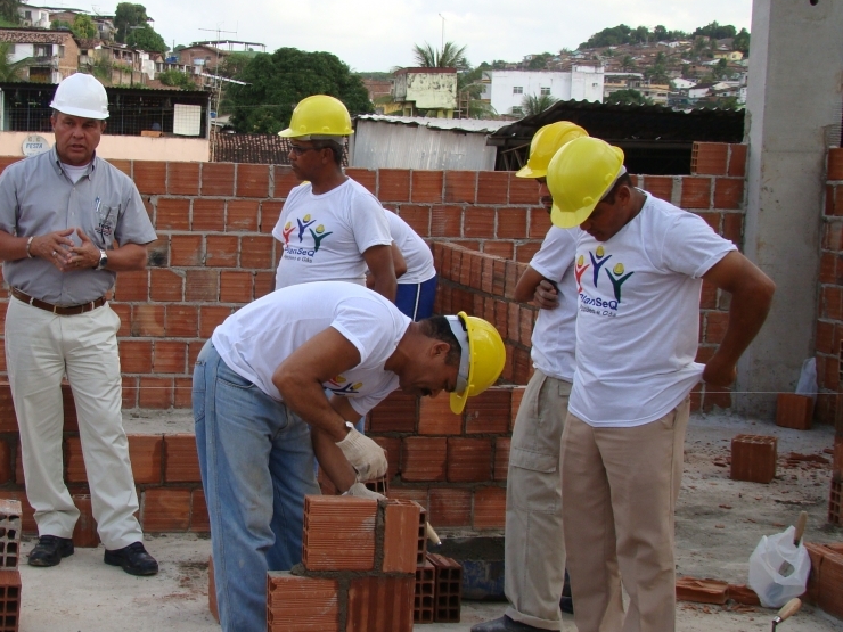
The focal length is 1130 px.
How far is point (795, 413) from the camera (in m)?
7.973
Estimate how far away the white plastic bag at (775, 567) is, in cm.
443.4
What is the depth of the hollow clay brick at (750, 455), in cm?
645.7
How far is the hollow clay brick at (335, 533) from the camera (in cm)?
330.5
